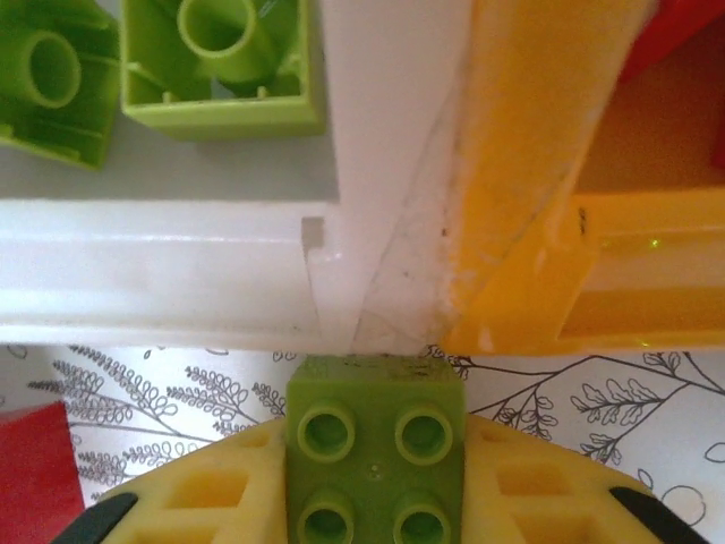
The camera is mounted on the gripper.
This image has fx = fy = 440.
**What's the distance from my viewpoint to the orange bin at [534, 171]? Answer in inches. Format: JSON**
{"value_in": 1.5}

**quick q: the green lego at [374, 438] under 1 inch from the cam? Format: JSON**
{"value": false}

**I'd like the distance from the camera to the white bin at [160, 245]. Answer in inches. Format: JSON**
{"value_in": 2.2}

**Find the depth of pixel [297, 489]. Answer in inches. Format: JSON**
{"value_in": 3.0}

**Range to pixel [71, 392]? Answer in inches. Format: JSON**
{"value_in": 4.0}

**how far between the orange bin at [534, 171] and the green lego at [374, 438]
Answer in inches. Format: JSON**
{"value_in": 2.1}

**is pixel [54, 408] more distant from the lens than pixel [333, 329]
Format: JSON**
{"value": true}

